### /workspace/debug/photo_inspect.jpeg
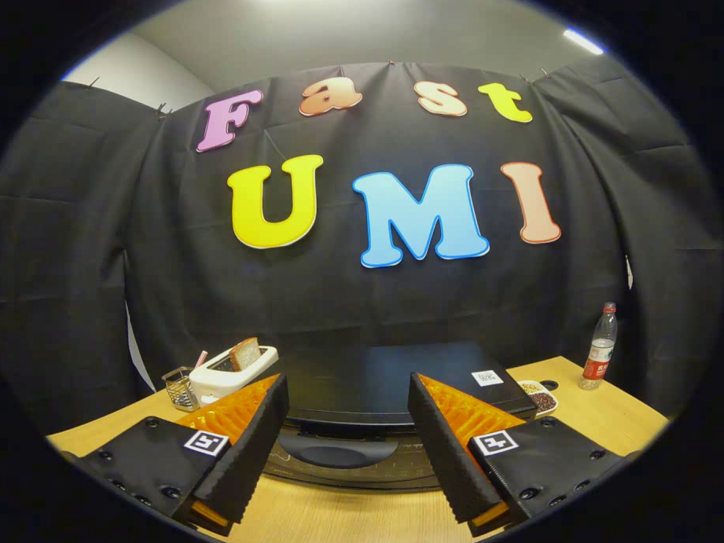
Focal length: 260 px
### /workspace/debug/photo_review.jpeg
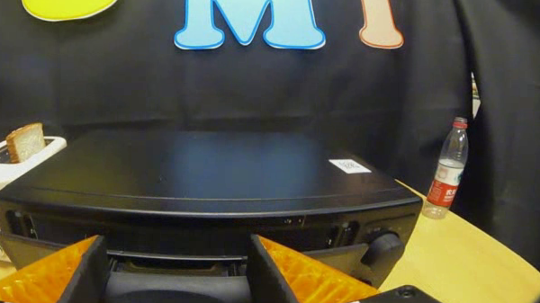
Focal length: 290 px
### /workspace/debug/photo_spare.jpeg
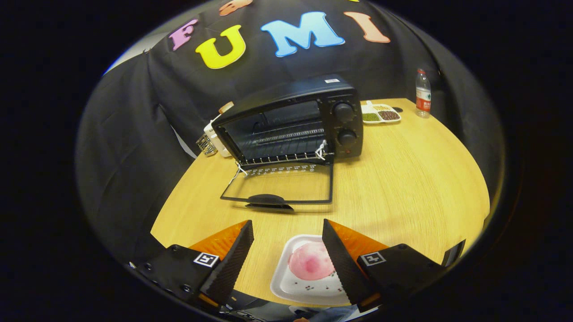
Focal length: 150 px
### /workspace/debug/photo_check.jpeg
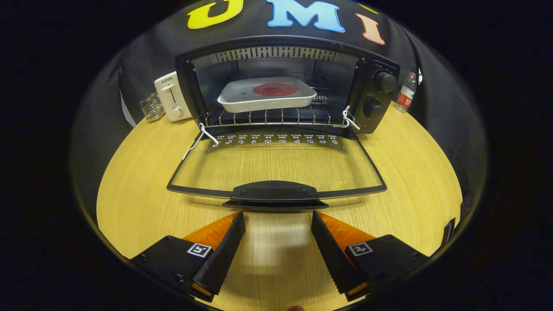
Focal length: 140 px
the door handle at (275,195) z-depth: 0.129 m
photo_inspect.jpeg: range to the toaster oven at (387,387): 0.258 m
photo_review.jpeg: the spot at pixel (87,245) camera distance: 0.115 m
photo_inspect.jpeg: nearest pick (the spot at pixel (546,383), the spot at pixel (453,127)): The spot at pixel (546,383)
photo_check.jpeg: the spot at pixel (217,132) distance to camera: 0.221 m
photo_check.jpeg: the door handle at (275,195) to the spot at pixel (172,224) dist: 0.165 m
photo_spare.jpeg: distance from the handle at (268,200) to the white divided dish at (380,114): 0.462 m
